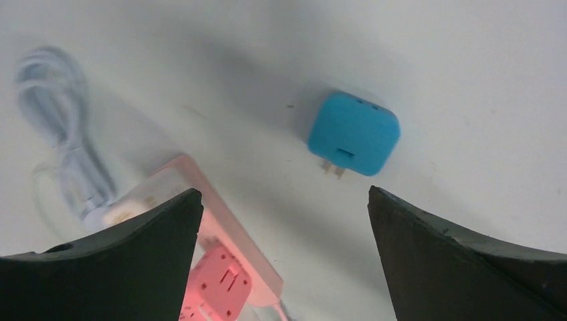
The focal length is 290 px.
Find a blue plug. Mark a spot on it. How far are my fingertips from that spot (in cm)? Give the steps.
Where the fingertips would meet: pixel (284, 194), depth ≈ 14.9 cm
Blue plug: pixel (355, 130), depth ≈ 22.6 cm
Forward = object depth - fingertip depth = 22.6 - 14.9 = 7.7 cm
Right of the fingertips ≈ 5.5 cm
Down from the fingertips ≈ -4.1 cm
Total distance = √(forward² + right² + down²) = √(7.7² + 5.5² + (-4.1)²) = 10.3 cm
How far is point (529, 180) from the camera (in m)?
0.223
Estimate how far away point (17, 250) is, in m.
0.505
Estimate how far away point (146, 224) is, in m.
0.095
